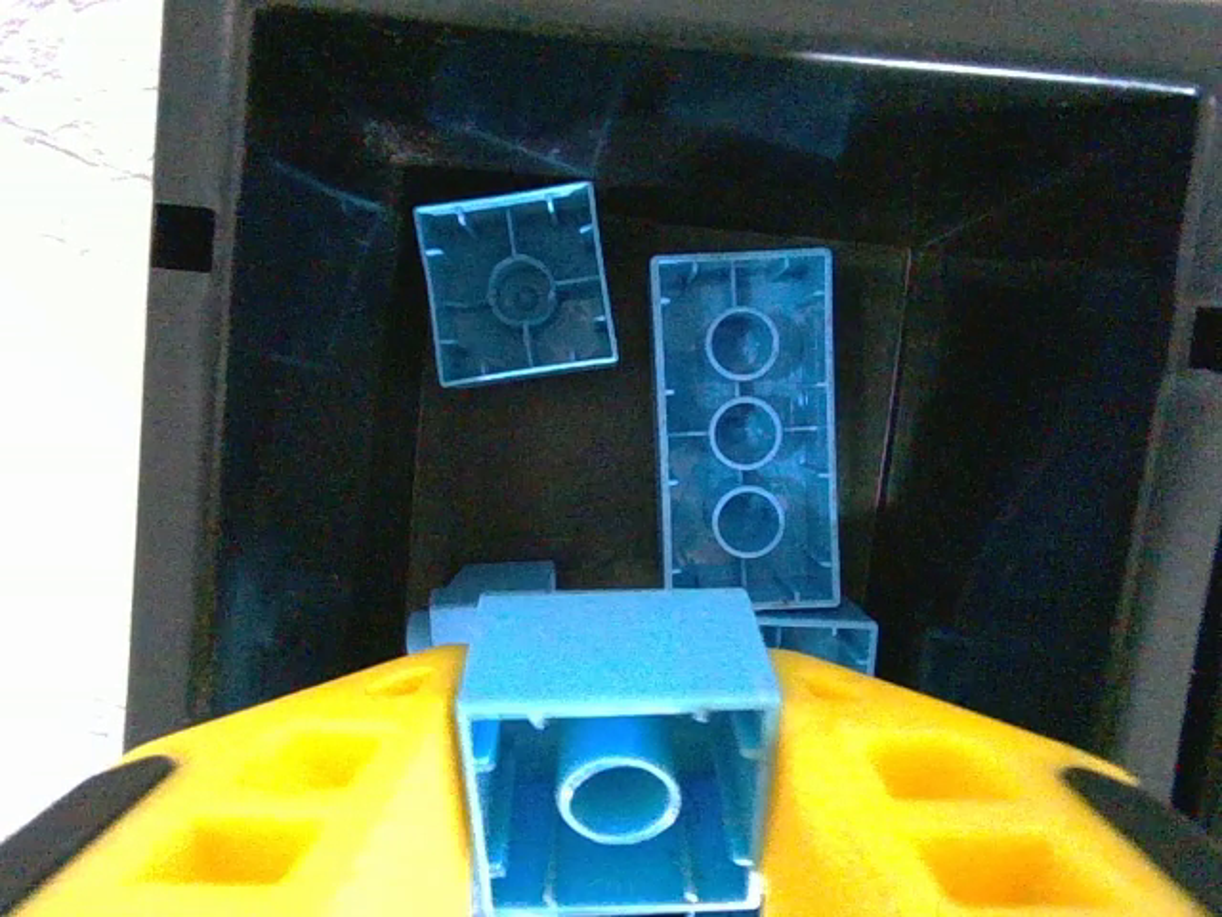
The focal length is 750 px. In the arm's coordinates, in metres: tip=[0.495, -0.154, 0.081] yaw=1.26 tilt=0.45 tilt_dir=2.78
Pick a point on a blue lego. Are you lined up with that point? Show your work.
Blue lego: at (739, 316)
Spot straight below the gripper: (615, 688)
Error right in the picture ~ 0.023 m
Error up in the picture ~ 0.053 m
Picture right, in the arm's axes = (cos(yaw), sin(yaw)) = (cos(1.26), sin(1.26)) = (0.306, 0.952)
Picture up, in the arm's axes = (-sin(yaw), cos(yaw)) = (-0.952, 0.306)
Move = error right * picture right + error up * picture up = 0.023 * (0.306, 0.952) + 0.053 * (-0.952, 0.306) = (-0.043, 0.038) m
Goal = tip + move = (0.495, -0.154) + (-0.043, 0.038) = (0.452, -0.116) m
Distance to move = sqrt((-0.043)**2 + 0.038**2) = 0.057 m
Lined up (within 0.02 m)? 0.057 >= 0.02, so no
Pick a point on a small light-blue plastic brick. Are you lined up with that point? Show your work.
Small light-blue plastic brick: at (617, 711)
Spot straight below the gripper: (615, 688)
Error right in the picture ~ 0.000 m
Error up in the picture ~ 0.006 m, ignoring height (the point only appears below the landing spot because of the viewpoint)
Picture right, in the arm's axes = (cos(yaw), sin(yaw)) = (cos(1.26), sin(1.26)) = (0.306, 0.952)
Picture up, in the arm's axes = (-sin(yaw), cos(yaw)) = (-0.952, 0.306)
Move = error right * picture right + error up * picture up = 0.000 * (0.306, 0.952) + 0.006 * (-0.952, 0.306) = (-0.006, 0.002) m
Goal = tip + move = (0.495, -0.154) + (-0.006, 0.002) = (0.489, -0.152) m
Distance to move = sqrt((-0.006)**2 + 0.002**2) = 0.006 m
Lined up (within 0.02 m)? 0.006 < 0.02, so yes
